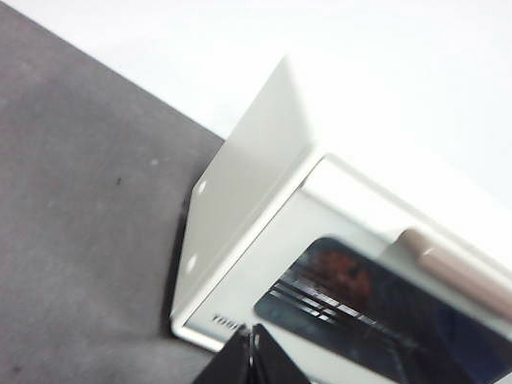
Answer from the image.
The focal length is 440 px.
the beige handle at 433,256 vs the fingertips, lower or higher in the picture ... higher
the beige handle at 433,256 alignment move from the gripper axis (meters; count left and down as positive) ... -0.108, 0.034
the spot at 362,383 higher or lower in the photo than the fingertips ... lower
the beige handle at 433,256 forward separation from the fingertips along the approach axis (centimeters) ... 12.6
